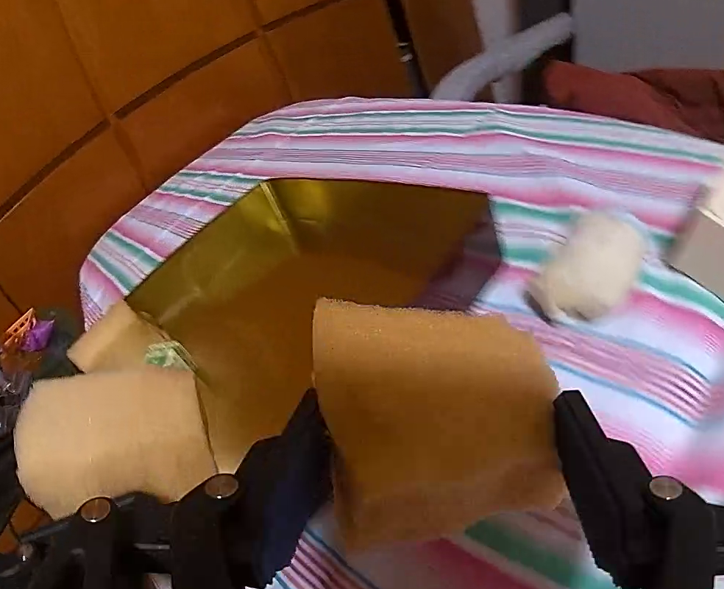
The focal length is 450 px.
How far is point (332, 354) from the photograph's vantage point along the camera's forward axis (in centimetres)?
11.1

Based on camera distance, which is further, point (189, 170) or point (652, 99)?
point (189, 170)

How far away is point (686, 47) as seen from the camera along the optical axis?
614 mm

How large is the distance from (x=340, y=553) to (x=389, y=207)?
0.258 m

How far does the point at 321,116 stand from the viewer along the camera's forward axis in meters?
0.708

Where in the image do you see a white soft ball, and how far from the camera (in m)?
(591, 272), 0.217 m

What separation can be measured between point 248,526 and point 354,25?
119.0cm

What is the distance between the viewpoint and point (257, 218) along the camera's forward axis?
460 mm

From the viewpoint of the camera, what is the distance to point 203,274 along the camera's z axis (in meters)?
0.429

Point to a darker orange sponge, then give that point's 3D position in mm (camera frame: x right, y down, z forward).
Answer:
(429, 411), at (15, 28, 105)

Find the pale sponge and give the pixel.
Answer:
(112, 441)

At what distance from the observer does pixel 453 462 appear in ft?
0.329

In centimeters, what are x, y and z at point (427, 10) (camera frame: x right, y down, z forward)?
(16.1, -82.4, 111.9)

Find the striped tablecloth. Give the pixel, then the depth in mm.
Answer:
[525,146], 400 mm

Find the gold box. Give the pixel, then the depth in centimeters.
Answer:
(333, 249), 40.9 centimeters

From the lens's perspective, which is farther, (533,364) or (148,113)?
(148,113)

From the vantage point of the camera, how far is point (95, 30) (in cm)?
64.6

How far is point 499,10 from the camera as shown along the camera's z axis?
1.193 m

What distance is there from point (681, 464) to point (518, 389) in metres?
0.136

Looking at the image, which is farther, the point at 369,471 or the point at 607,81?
the point at 607,81

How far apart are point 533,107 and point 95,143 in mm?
781

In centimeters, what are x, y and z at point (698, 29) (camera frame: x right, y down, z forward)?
(62.0, -51.4, 57.1)
